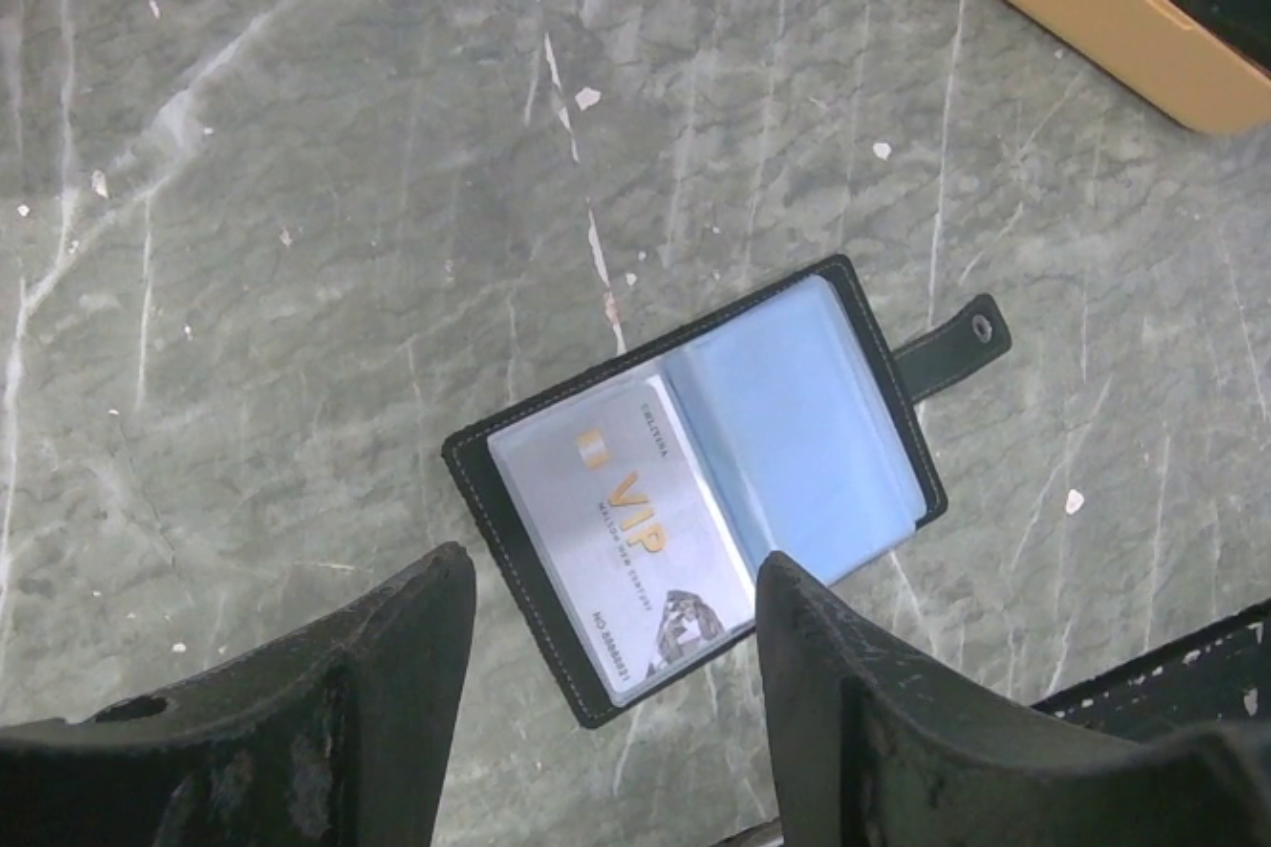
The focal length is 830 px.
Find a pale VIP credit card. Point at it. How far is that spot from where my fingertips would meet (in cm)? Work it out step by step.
Where the fingertips would meet: at (613, 561), depth ~ 14.9 cm
Pale VIP credit card: at (597, 457), depth ~ 26.1 cm
Forward = object depth - fingertip depth = 26.1 - 14.9 = 11.2 cm
Right of the fingertips ~ -1.0 cm
Down from the fingertips ~ -1.9 cm
Total distance = sqrt(forward**2 + right**2 + down**2) = sqrt(11.2**2 + (-1.0)**2 + (-1.9)**2) = 11.4 cm
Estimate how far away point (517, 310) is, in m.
0.262
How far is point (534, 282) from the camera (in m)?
0.264
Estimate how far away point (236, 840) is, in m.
0.063
